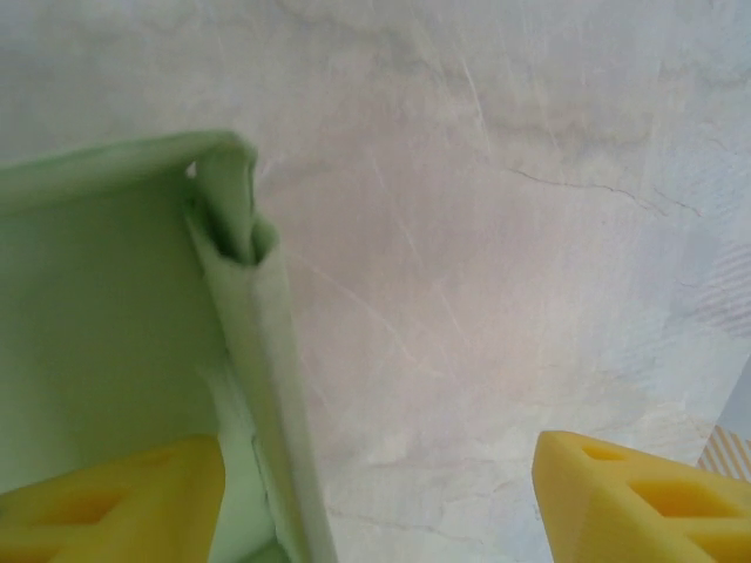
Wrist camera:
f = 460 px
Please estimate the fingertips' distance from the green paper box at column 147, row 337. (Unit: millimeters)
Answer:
50 millimeters
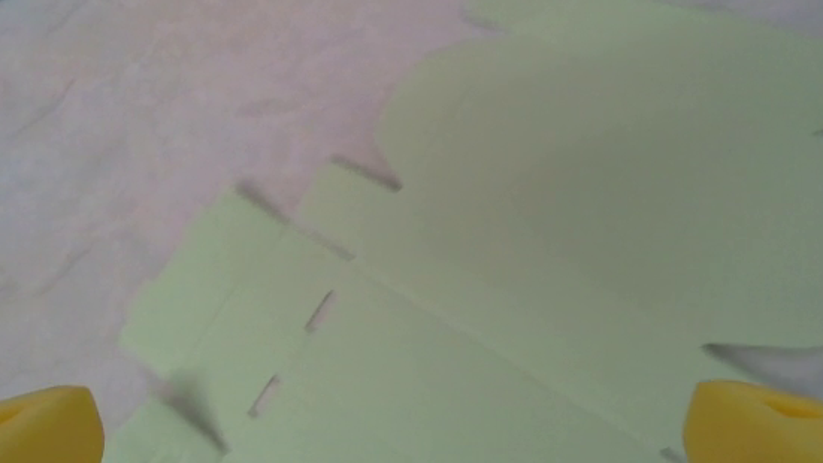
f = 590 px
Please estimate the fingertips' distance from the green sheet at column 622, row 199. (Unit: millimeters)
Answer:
186 millimeters
